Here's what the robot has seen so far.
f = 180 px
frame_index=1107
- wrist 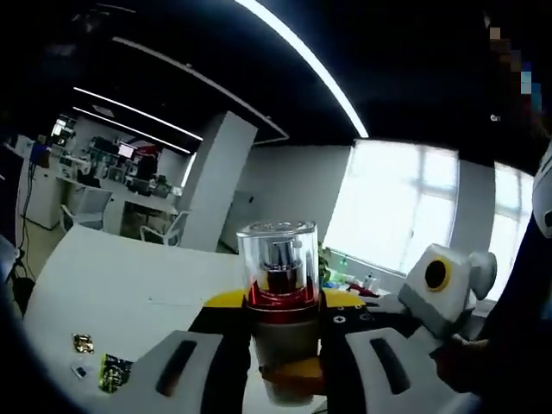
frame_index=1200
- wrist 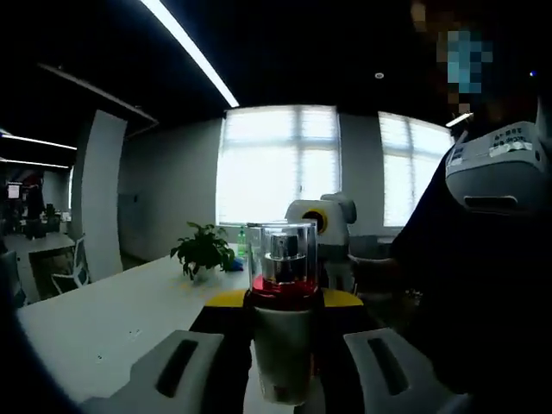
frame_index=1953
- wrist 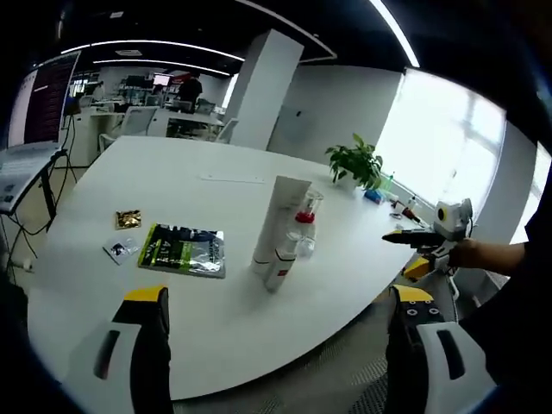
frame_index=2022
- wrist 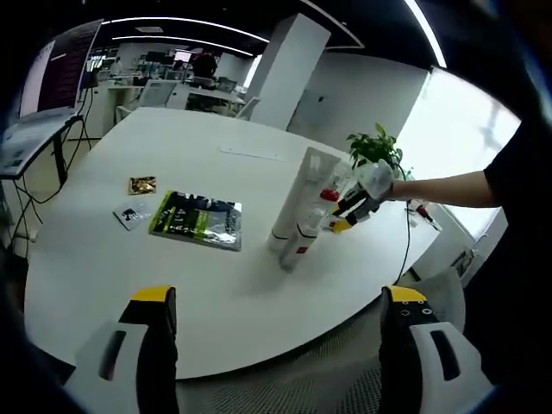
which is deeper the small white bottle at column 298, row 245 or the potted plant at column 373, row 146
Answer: The potted plant.
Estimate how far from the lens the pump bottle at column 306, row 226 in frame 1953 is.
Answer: 30 centimeters.
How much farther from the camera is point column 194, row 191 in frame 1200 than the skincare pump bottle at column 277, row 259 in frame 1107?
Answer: 254 centimeters.
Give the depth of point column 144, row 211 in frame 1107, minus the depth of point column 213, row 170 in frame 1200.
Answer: 46 centimeters.
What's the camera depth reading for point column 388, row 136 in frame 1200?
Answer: 227 centimeters.
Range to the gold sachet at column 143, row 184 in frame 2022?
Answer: 31 centimeters.
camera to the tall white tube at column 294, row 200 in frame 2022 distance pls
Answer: 27 centimeters.
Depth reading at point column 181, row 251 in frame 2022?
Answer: 24 centimeters.
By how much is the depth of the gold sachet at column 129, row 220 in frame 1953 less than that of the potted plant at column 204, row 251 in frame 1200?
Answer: 67 centimeters.
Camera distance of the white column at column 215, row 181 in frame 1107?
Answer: 301 centimeters.
